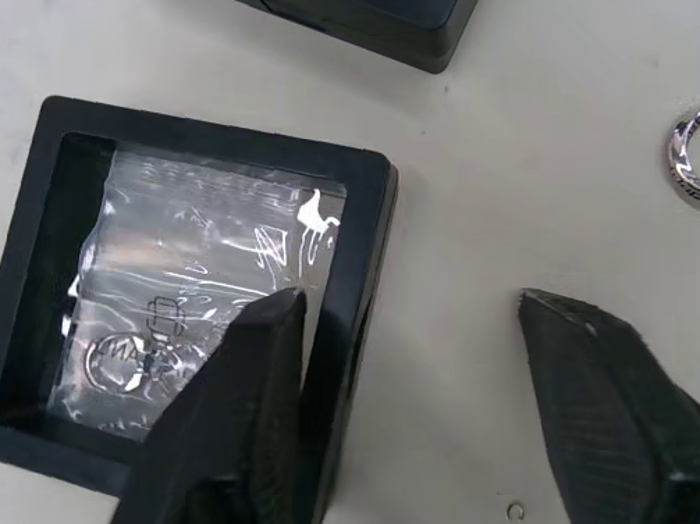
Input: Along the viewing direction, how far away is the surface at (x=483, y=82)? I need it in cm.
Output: 10.4 centimeters
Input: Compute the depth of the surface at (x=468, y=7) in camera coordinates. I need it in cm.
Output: 9.8 centimeters
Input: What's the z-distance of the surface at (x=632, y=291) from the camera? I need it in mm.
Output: 95 millimeters
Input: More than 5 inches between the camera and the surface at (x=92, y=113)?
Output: No
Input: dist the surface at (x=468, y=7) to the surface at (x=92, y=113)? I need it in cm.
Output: 7.0 centimeters
